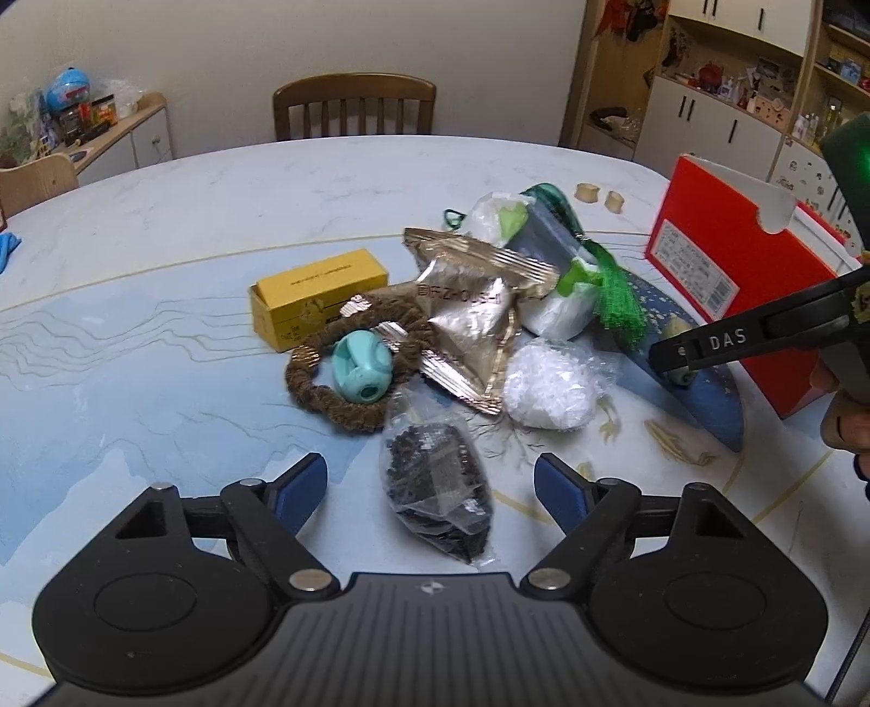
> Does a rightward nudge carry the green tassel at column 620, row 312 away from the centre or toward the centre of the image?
away from the centre
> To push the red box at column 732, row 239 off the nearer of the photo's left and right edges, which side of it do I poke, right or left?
left
